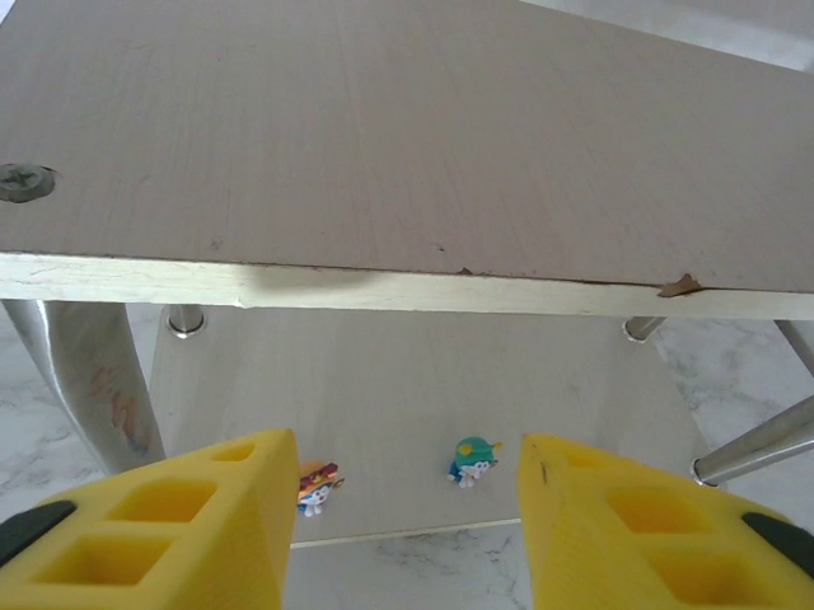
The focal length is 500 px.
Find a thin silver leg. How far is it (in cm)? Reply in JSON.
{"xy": [78, 342], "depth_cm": 13.8}
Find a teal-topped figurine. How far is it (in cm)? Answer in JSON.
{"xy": [473, 460], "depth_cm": 36.5}
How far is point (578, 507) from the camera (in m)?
0.07
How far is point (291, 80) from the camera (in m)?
0.16
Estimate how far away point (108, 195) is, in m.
0.11
